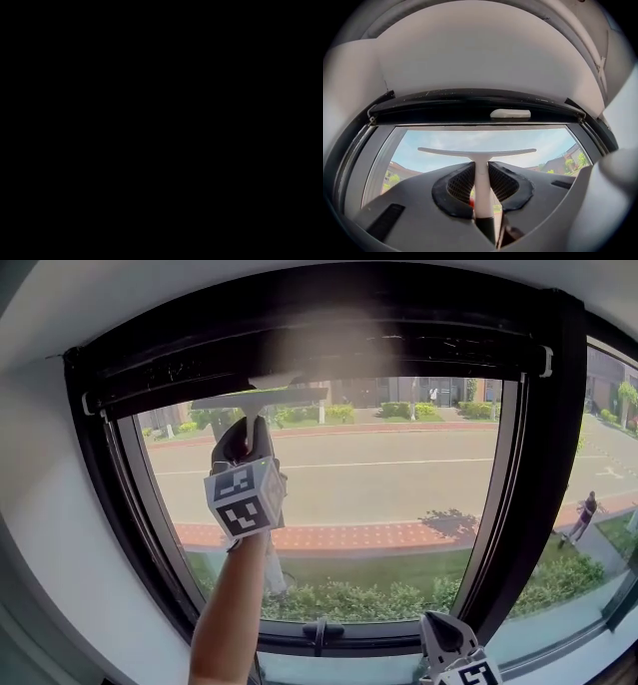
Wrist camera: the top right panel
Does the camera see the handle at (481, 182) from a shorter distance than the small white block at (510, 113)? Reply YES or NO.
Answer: YES.
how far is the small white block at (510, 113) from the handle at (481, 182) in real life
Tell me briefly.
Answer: About 11.6cm.
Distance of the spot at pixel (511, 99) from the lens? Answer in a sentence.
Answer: I'd say 12.0cm.
